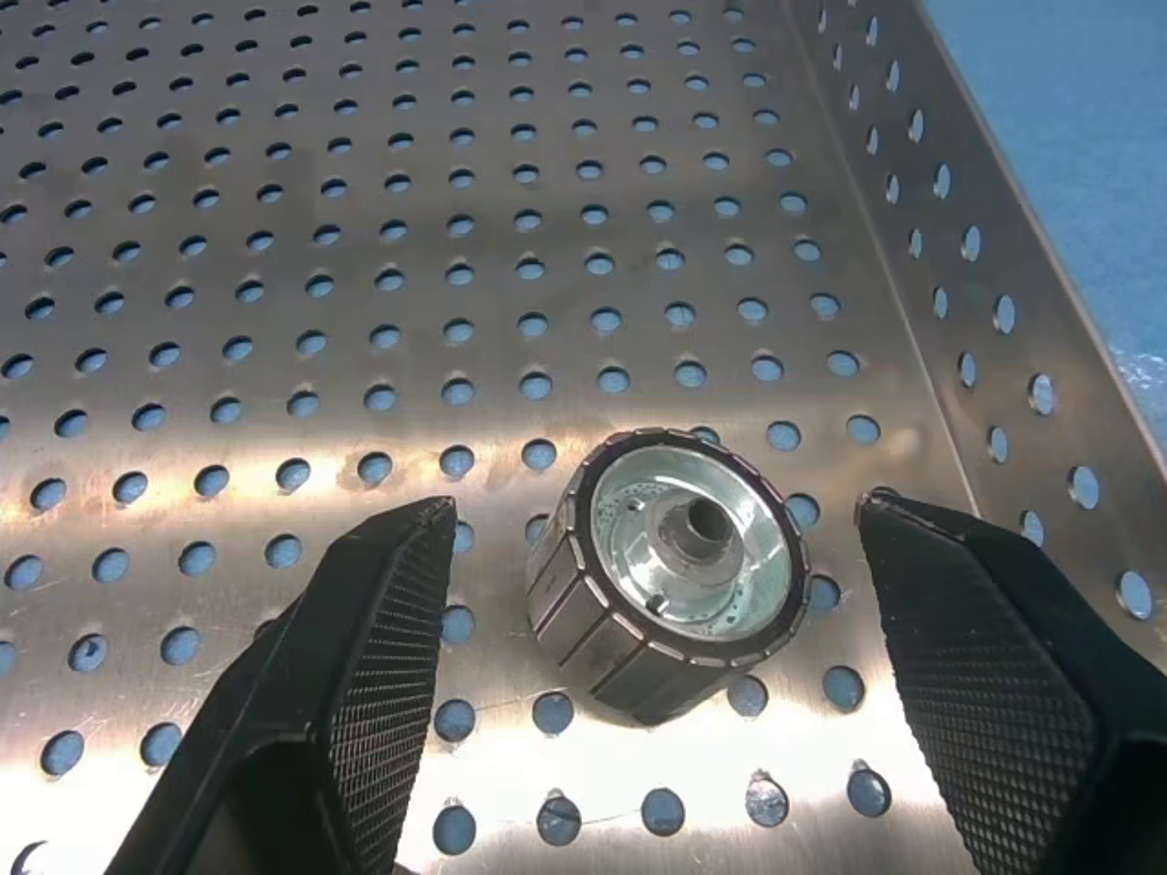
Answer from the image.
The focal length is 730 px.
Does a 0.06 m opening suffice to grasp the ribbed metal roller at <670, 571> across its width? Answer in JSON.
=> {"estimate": true}
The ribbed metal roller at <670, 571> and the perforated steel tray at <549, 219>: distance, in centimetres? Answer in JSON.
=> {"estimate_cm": 10.6}
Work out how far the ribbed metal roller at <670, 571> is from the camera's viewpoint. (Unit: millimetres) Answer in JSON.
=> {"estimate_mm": 100}
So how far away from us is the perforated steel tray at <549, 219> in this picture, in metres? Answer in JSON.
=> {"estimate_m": 0.177}
